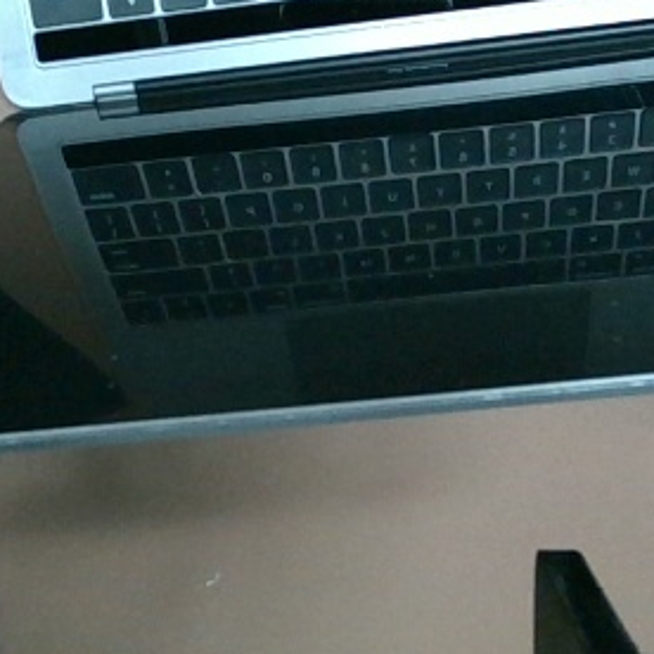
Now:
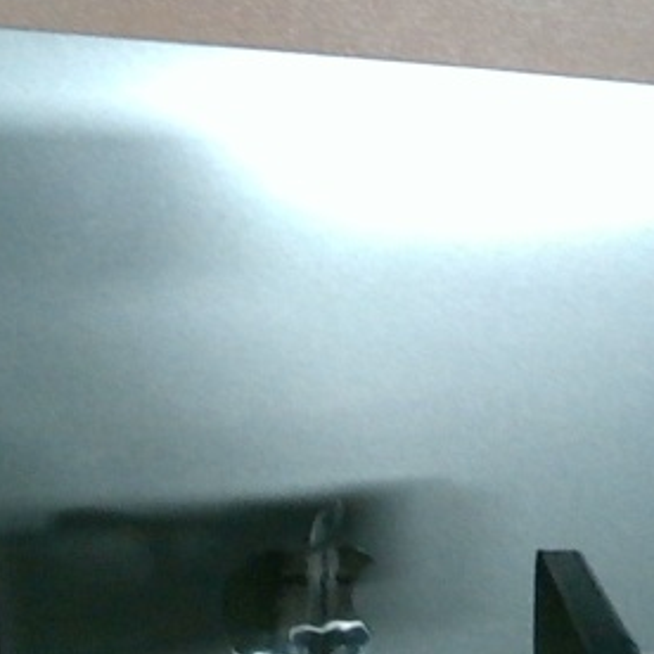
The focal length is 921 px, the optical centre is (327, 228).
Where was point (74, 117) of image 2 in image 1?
out of view
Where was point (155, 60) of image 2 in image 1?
out of view
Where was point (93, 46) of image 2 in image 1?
out of view
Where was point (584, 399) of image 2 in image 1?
out of view
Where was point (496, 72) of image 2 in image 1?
out of view
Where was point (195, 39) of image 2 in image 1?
out of view
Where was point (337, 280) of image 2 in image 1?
out of view
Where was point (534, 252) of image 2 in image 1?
out of view
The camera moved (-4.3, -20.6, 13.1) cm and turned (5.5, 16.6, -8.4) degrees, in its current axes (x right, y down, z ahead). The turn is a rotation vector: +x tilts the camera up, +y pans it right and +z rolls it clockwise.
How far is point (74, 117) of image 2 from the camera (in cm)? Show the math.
In image 1: out of view, so can't triangulate
Depth by eye ≈ 16.3 cm
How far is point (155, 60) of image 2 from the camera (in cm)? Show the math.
In image 1: out of view, so can't triangulate
Depth by eye ≈ 16.5 cm
